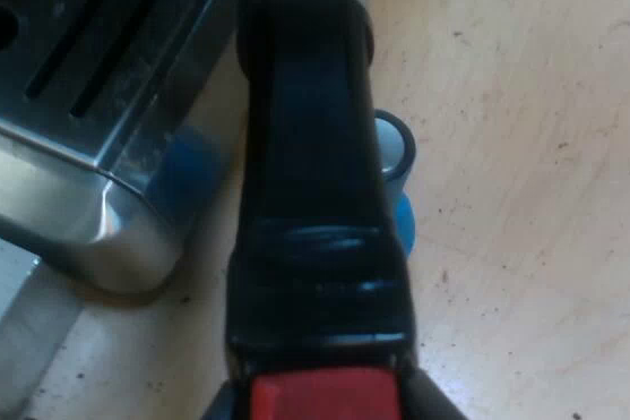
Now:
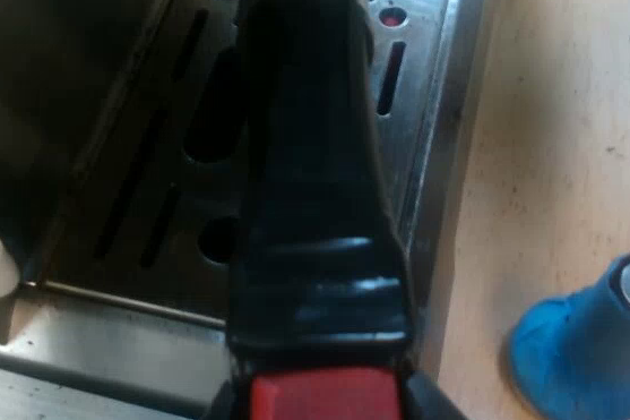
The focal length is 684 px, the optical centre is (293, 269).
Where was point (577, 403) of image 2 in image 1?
hidden
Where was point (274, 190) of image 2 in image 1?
moved
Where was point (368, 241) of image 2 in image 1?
moved
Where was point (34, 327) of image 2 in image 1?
out of view
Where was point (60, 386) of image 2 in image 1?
out of view
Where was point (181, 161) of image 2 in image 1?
out of view
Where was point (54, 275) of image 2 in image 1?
out of view
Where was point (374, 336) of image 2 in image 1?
moved
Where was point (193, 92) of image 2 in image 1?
out of view
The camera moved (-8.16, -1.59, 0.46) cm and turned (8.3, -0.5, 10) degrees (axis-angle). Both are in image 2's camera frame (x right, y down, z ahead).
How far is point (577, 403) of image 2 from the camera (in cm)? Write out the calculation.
In image 1: hidden, so can't triangulate
Depth by eye ≈ 23.9 cm
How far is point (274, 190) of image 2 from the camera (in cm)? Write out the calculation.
In image 1: it moved, so can't triangulate
Depth by eye ≈ 10.5 cm
